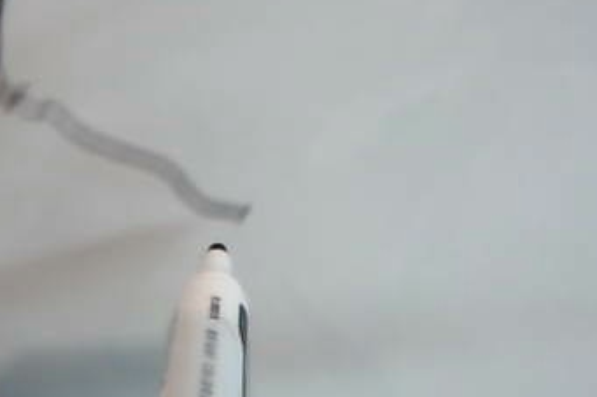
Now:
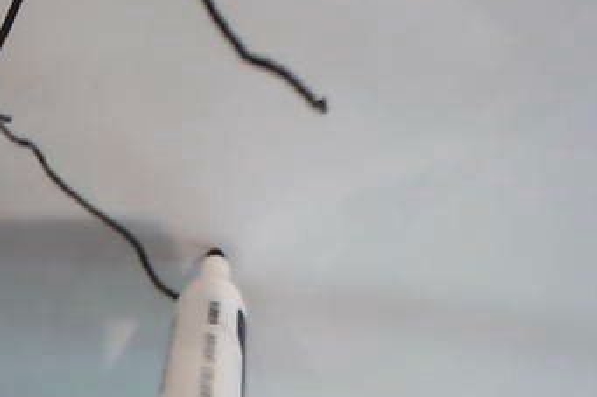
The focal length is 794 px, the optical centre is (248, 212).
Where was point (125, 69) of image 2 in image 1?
[107, 5]
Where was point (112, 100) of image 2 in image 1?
[105, 41]
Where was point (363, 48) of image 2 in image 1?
out of view
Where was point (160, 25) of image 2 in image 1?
out of view
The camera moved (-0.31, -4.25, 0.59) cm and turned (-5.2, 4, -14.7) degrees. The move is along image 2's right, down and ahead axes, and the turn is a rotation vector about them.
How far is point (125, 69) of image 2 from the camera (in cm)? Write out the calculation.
In image 1: (107, 5)
Lens distortion: small
With the camera's turn undone = (107, 5) rotated by (5.2, -4, 14.7) degrees = (114, -114)
Disparity in y = -114 - 69 = -183 px
Pixels from centre = -114 - 212 = -326 px
Depth = (focal length · move down - pixels from centre · move ahead) / disparity = (794 · (-4.25) - (-326) · 0.59) / (-183) = (-3374.5 - (-192.34)) / (-183) = -3182.16 / (-183) = 17.4 cm
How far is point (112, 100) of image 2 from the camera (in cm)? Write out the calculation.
In image 1: (105, 41)
Lens distortion: small
With the camera's turn undone = (105, 41) rotated by (5.2, -4, 14.7) degrees = (103, -78)
Disparity in y = -78 - 100 = -178 px
Pixels from centre = -78 - 212 = -290 px
Depth = (focal length · move down - pixels from centre · move ahead) / disparity = (794 · (-4.25) - (-290) · 0.59) / (-178) = (-3374.5 - (-171.1)) / (-178) = -3203.4 / (-178) = 18.0 cm
